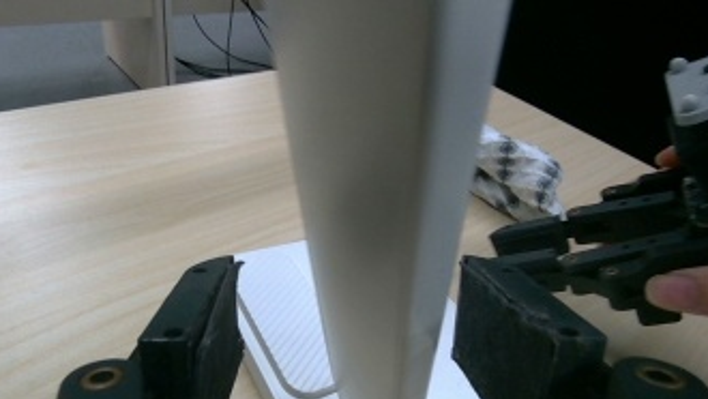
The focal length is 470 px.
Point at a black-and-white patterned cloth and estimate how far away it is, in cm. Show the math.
Location: (518, 174)
Edge pixels: (504, 211), (533, 146)
Size in pixels = √((533 − 504)² + (211 − 146)²) = 71 px
Real size ≈ 5.1 cm
Distance = focal length × real size ÷ size in pixels = 470 × 5.1 ÷ 71 = 33.8 cm
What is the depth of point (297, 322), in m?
0.23
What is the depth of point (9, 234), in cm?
27.0
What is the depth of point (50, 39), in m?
2.05
